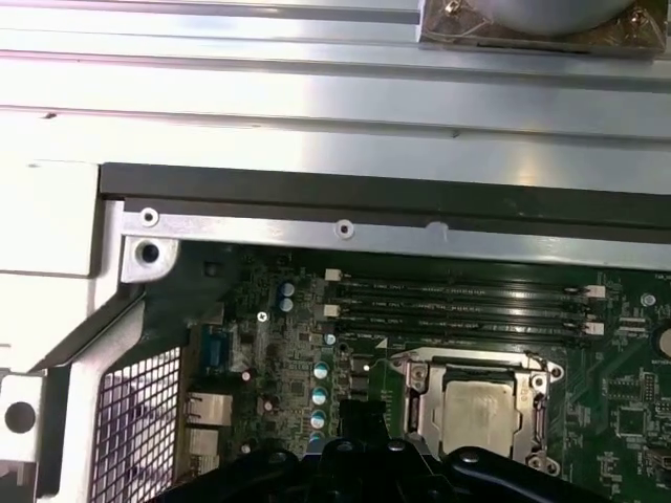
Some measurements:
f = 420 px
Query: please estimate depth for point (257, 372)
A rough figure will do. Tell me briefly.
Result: Roughly 250 millimeters.
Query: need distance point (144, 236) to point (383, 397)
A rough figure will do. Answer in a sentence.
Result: That's roughly 182 millimeters.
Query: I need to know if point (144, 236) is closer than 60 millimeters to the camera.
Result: no
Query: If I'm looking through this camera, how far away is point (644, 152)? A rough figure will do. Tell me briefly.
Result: About 273 millimeters from the camera.
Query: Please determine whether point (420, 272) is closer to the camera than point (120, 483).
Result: no
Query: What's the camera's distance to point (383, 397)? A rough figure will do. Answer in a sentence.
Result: Its depth is about 245 millimeters.
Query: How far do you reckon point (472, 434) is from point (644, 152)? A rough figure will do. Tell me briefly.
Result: ~216 millimeters
